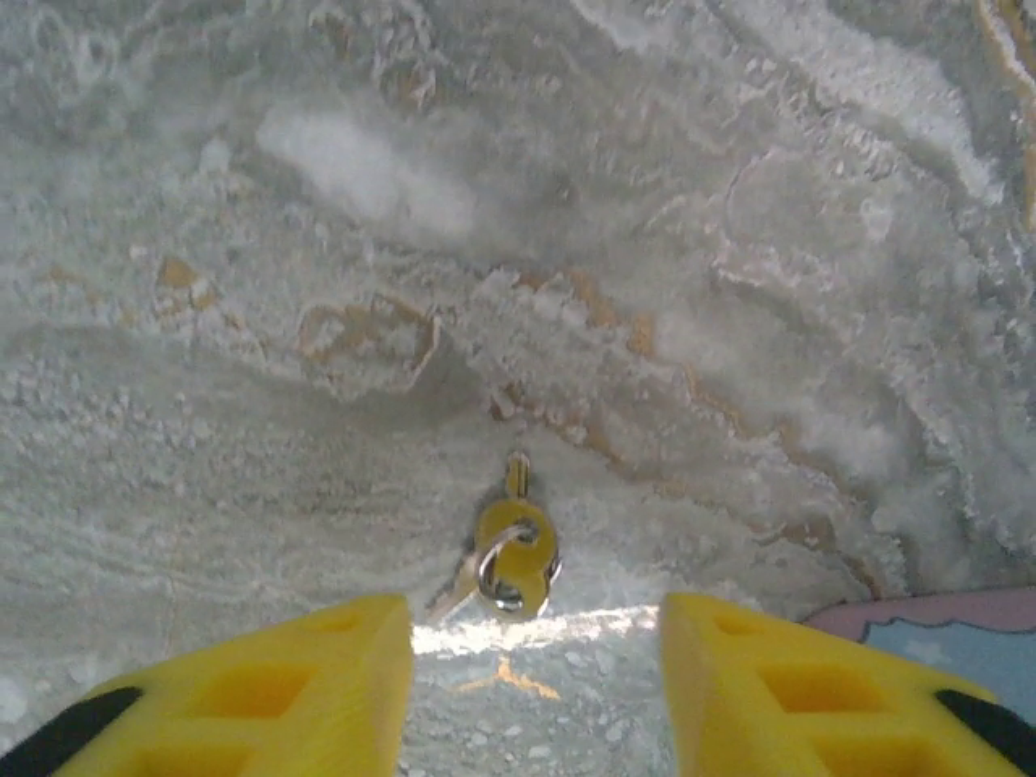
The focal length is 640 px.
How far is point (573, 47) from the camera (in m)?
0.095
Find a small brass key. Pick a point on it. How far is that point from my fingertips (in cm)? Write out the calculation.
Where the fingertips would meet: pixel (527, 623), depth: about 9.3 cm
Small brass key: pixel (515, 547), depth: about 11.3 cm
Forward = object depth - fingertip depth = 11.3 - 9.3 = 2.0 cm
Right of the fingertips: about -0.2 cm
Down from the fingertips: about -0.6 cm
Straight-line distance = sqrt(forward^2 + right^2 + down^2) = sqrt(2.0^2 + (-0.2)^2 + (-0.6)^2) = 2.1 cm
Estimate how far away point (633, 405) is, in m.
0.111
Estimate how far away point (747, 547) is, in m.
0.120
